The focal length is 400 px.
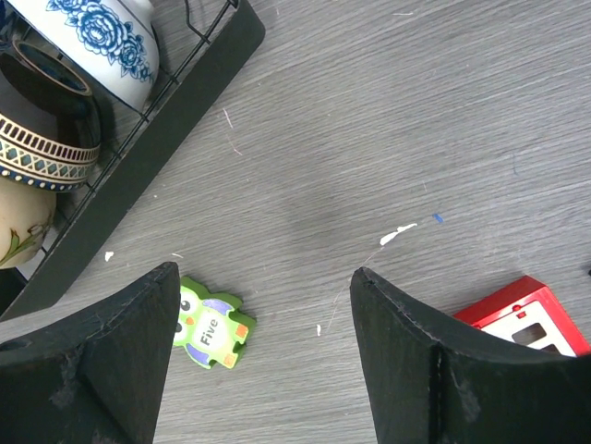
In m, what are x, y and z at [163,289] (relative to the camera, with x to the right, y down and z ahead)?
(-0.042, 0.021, 0.124)

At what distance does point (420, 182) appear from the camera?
0.898 ft

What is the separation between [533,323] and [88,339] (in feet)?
0.783

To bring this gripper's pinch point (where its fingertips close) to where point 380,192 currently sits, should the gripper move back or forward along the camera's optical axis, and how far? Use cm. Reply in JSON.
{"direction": "forward", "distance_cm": 13.1}

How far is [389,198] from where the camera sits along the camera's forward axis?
0.914 feet

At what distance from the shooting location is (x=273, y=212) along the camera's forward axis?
0.296 m

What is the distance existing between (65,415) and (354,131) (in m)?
0.249

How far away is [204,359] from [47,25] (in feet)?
0.774

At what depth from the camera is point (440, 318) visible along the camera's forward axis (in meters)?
0.095

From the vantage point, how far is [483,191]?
0.874 feet

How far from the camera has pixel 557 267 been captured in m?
0.260

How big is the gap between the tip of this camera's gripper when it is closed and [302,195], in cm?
14.8

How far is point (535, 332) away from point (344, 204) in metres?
0.137

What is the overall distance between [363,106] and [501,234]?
0.124 m

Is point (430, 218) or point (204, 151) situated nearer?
point (430, 218)

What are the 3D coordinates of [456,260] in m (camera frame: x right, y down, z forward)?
(0.107, 0.026, 0.272)

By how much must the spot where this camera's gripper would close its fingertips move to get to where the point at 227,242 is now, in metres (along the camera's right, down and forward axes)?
(-0.041, -0.004, 0.156)

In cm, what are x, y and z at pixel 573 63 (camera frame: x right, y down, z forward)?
(16.9, -9.6, 25.2)

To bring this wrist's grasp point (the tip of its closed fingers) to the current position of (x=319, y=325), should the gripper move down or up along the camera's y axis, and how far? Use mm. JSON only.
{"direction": "down", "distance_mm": 56}

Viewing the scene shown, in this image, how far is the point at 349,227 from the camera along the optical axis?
11.24 inches

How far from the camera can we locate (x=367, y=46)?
0.903ft

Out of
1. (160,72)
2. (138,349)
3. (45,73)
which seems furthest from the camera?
(160,72)

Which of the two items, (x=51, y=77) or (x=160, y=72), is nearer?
(x=51, y=77)

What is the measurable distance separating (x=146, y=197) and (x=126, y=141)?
4.6 centimetres

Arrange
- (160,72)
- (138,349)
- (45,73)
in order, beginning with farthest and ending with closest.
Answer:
(160,72), (45,73), (138,349)

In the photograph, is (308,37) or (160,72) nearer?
(308,37)

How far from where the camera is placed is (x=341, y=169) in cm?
28.4
